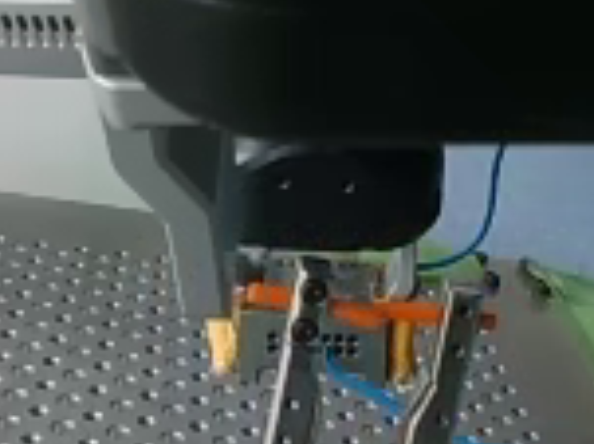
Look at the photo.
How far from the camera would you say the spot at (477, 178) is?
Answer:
81.2 cm
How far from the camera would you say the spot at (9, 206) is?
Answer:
64.2 cm
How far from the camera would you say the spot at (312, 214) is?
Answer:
33.0 cm
